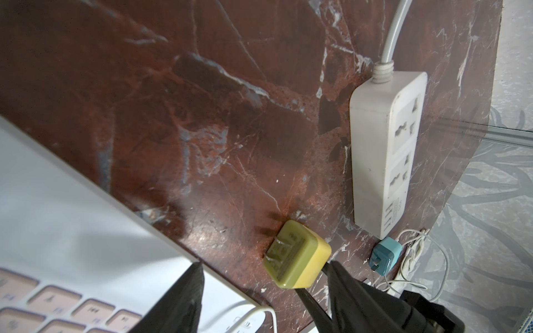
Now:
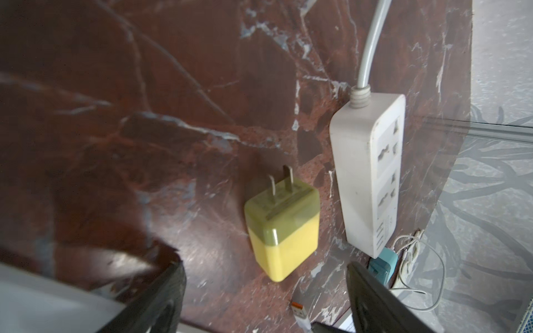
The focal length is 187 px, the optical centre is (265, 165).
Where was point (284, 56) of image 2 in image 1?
[316, 21]
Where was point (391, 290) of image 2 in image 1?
[393, 281]
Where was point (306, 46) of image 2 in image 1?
[337, 14]
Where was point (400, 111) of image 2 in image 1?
[421, 89]
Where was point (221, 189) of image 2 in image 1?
[249, 142]
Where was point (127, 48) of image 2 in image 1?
out of view
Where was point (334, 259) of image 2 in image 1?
[340, 237]
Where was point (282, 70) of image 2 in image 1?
[313, 35]
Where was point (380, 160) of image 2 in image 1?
[396, 136]
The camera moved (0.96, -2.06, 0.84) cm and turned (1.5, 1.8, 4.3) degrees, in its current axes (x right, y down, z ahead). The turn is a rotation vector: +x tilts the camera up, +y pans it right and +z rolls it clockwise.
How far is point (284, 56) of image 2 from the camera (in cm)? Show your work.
Match in image 1: (316, 21)
Lens distortion: small, but non-square pixels can throw off triangulation
Depth ≈ 10.0 cm
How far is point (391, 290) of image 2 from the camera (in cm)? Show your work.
Match in image 1: (393, 281)
Lens distortion: small, but non-square pixels can throw off triangulation
Depth ≈ 46.3 cm
